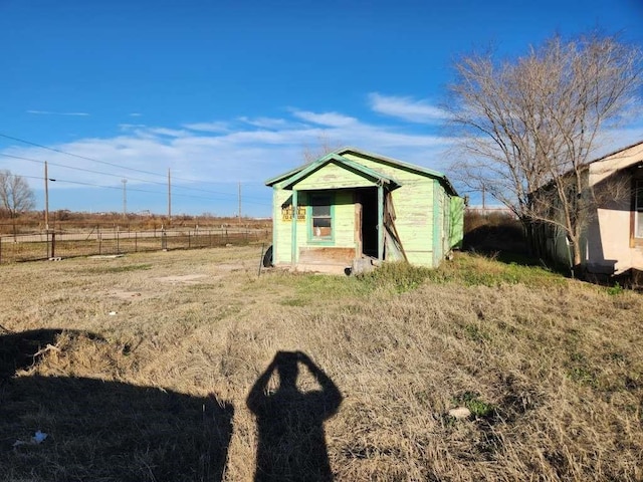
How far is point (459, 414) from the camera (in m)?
3.434
